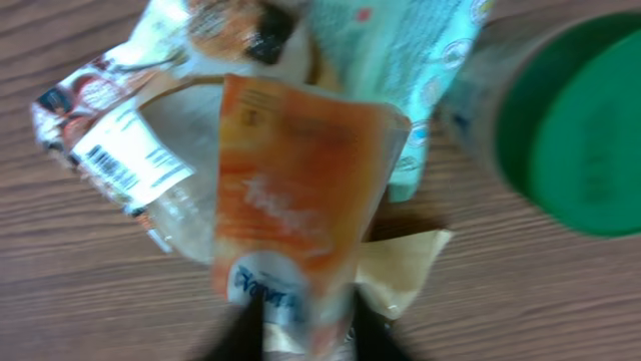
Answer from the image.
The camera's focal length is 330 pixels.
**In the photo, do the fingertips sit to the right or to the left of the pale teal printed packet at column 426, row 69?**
left

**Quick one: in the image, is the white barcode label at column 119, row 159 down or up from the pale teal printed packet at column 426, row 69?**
down

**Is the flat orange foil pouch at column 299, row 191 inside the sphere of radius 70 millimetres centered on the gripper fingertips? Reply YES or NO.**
YES

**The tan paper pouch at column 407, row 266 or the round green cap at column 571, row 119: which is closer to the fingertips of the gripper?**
round green cap

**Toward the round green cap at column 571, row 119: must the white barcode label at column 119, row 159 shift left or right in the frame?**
right

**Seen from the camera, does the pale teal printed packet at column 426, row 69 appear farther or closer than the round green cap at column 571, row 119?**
farther

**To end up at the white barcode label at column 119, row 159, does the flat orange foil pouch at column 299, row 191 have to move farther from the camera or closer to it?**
farther

